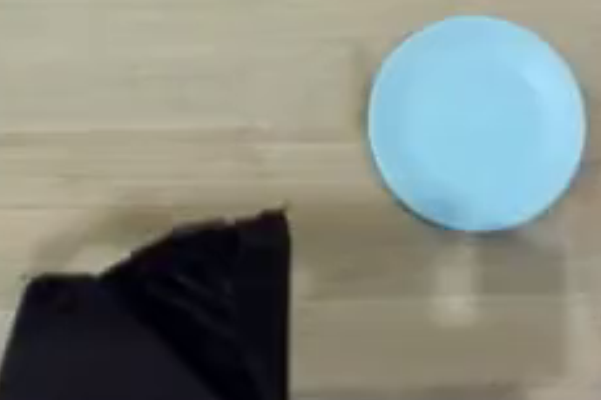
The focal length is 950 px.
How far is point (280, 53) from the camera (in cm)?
51.0
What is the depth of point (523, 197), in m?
0.50
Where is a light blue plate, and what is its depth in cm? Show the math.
Position in the image: (474, 105)
Opposite edges: (369, 124), (584, 124)
Span in pixels = 584 - 369 = 215 px
Real span ≈ 11.3 cm
Depth = focal length * real span / span in pixels = 950 * 11.3 / 215 = 49.9 cm
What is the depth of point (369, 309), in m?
0.50
